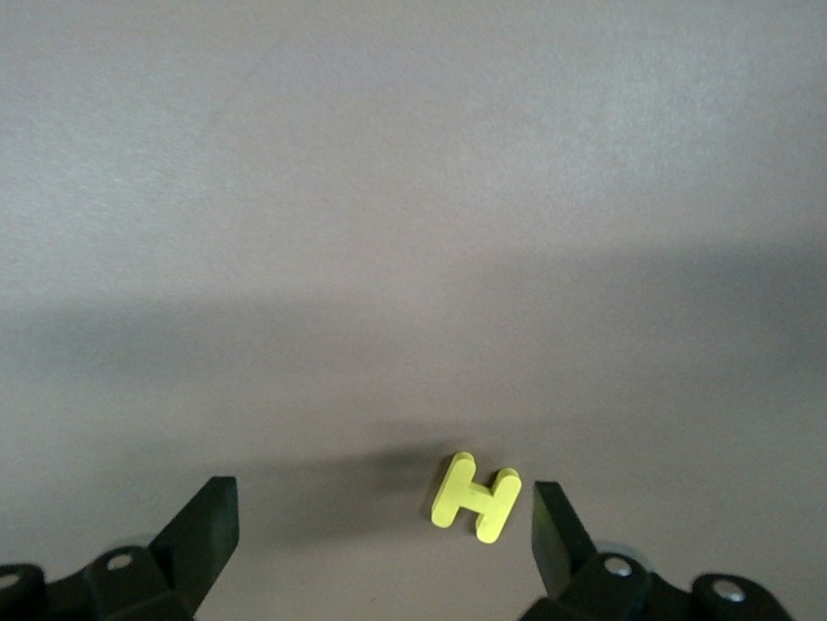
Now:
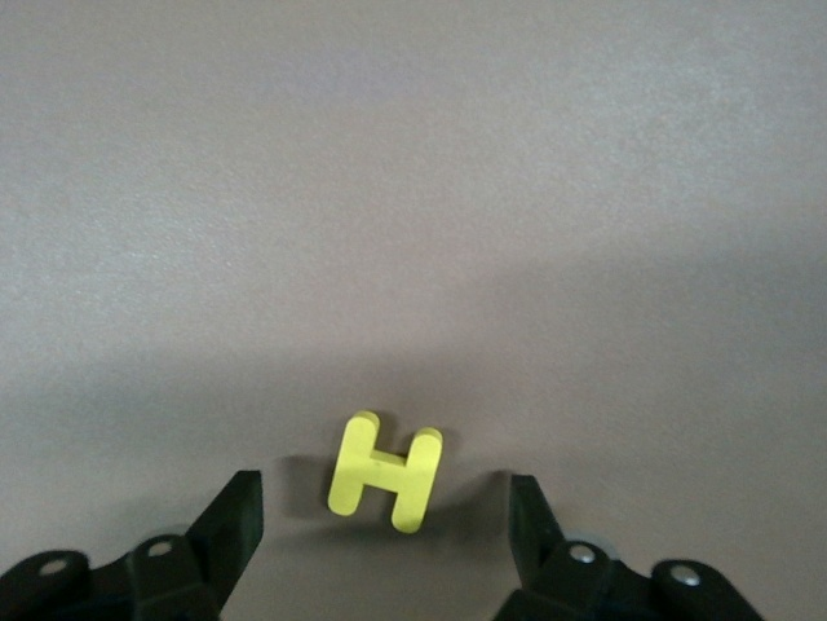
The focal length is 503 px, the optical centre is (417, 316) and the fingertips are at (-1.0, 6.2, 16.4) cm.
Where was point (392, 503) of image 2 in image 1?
[475, 520]
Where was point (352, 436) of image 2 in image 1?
[457, 472]
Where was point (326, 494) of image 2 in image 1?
[429, 510]
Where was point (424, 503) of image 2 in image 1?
[502, 524]
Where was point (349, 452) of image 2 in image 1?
[453, 482]
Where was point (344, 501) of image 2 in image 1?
[443, 517]
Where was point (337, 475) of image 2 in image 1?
[441, 498]
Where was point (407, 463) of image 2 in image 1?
[494, 494]
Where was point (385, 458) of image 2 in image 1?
[478, 489]
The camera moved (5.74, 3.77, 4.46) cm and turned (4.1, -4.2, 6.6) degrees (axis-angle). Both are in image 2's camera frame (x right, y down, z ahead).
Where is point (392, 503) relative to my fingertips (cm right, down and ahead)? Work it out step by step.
Same point in image 1: (475, 520)
Lens distortion: small
Without the rotation = (475, 520) rotated by (-4.1, 4.2, -6.6) degrees = (542, 556)
Shift in x = 542 - 392 = 150 px
Pixels from centre = 542 - 417 = 125 px
Depth = (focal length · move right - pixels from centre · move ahead) / shift = (503 · 5.74 - 125 · 4.46) / 150 = (2887.22 - 557.5) / 150 = 2329.72 / 150 = 15.5 cm
Right of the camera = (x - centre x) · depth / focal length = (392 - 417) · 15.5 / 503 = -0.8 cm
Down from the camera = (y - centre y) · depth / focal length = (503 - 316) · 15.5 / 503 = 5.8 cm
From the fingertips = (right, down, depth) - fingertips = (-0.8, 5.8, 15.5) - (-1.0, 6.2, 16.4) = (0.2, -0.4, -0.9) cm
Between the fingers? yes
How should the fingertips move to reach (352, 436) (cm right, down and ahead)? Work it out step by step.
Same point in image 1: (457, 472)
Lens distortion: small
Without the rotation = (457, 472) rotated by (-4.1, 4.2, -6.6) degrees = (516, 506)
Shift in x = 516 - 352 = 164 px
Pixels from centre = 516 - 417 = 99 px
Depth = (focal length · move right - pixels from centre · move ahead) / shift = (503 · 5.74 - 99 · 4.46) / 164 = (2887.22 - 441.54) / 164 = 2445.68 / 164 = 14.9 cm
Right of the camera = (x - centre x) · depth / focal length = (352 - 417) · 14.9 / 503 = -1.9 cm
Down from the camera = (y - centre y) · depth / focal length = (436 - 316) · 14.9 / 503 = 3.6 cm
From the fingertips = (right, down, depth) - fingertips = (-1.9, 3.6, 14.9) - (-1.0, 6.2, 16.4) = (-0.9, -2.6, -1.5) cm
Between the fingers? no
